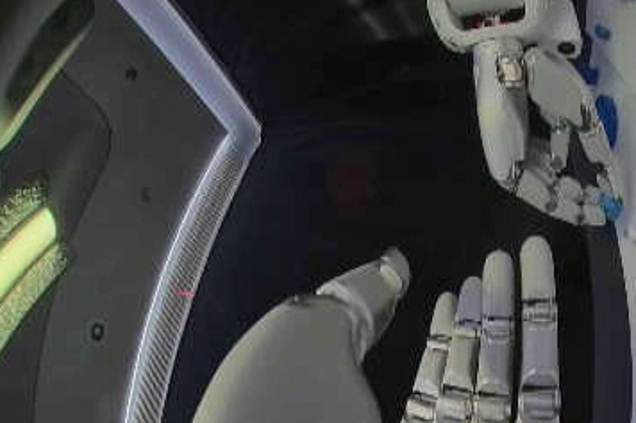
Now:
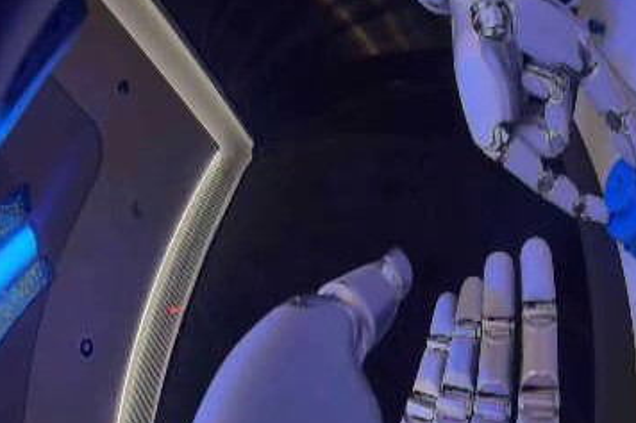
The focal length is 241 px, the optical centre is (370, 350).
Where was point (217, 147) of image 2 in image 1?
[225, 130]
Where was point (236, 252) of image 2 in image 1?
[246, 234]
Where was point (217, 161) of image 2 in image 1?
[226, 144]
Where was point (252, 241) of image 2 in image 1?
[262, 224]
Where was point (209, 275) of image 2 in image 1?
[219, 257]
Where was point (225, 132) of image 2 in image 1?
[234, 116]
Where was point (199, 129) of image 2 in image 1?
[207, 113]
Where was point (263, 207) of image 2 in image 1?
[273, 190]
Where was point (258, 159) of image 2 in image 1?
[266, 142]
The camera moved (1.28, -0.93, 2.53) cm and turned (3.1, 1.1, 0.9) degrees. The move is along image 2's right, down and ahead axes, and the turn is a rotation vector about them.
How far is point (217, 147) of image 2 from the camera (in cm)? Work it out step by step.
Same point in image 1: (225, 130)
Lens distortion: too large to triangulate
Depth by eye ≈ 105.7 cm
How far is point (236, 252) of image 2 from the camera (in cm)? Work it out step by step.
Same point in image 1: (246, 234)
Lens distortion: too large to triangulate
Depth by eye ≈ 98.2 cm
